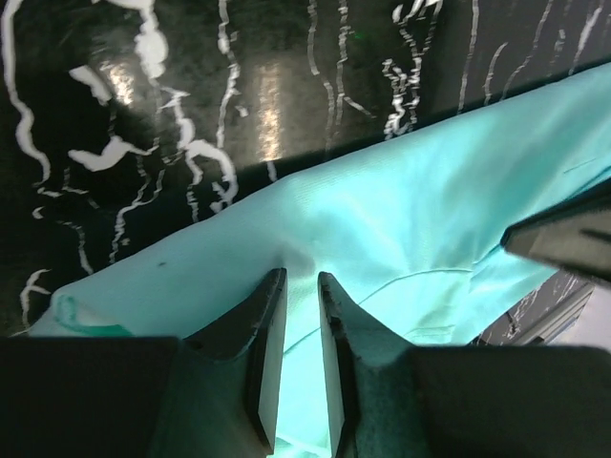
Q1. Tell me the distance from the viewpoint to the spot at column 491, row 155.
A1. ~0.238 meters.

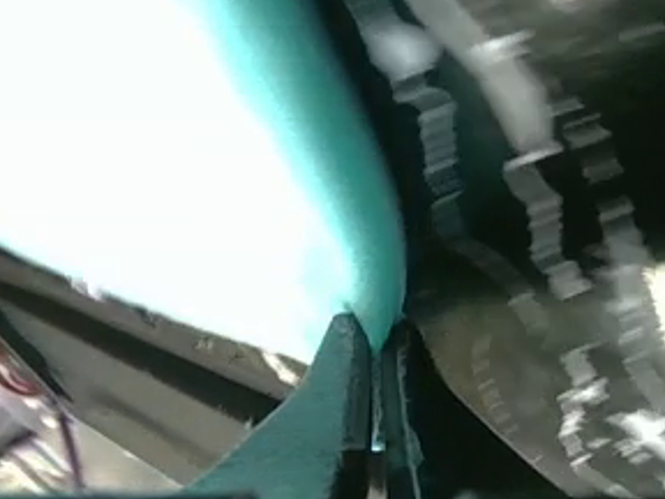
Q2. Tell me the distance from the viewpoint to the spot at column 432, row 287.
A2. ~0.146 meters.

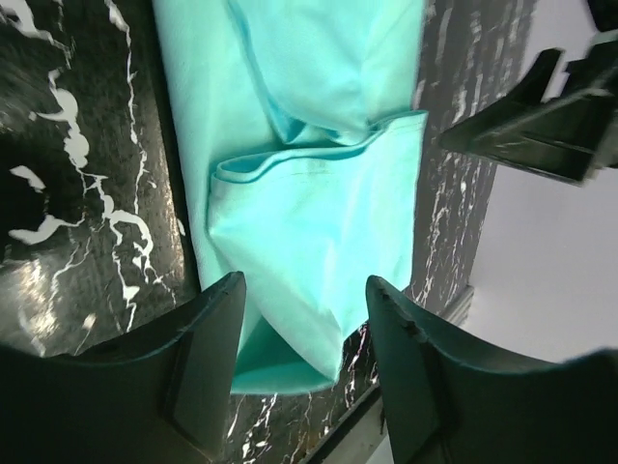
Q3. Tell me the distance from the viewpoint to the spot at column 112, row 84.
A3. ~0.147 meters.

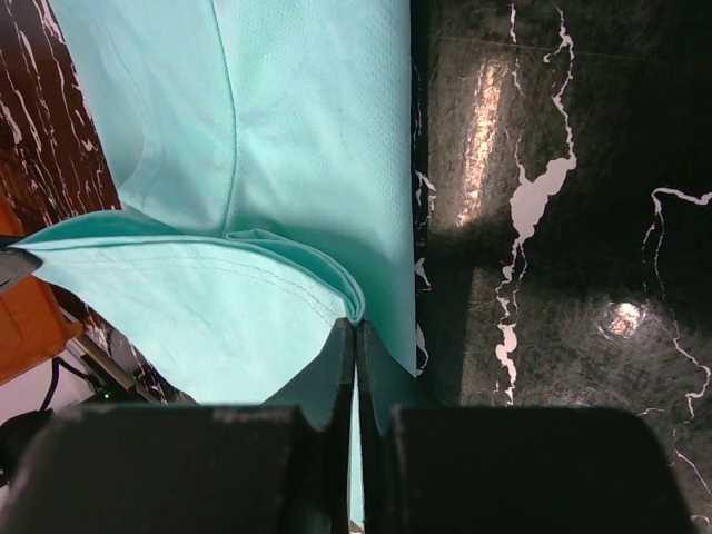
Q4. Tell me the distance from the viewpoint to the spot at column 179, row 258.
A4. ~0.207 meters.

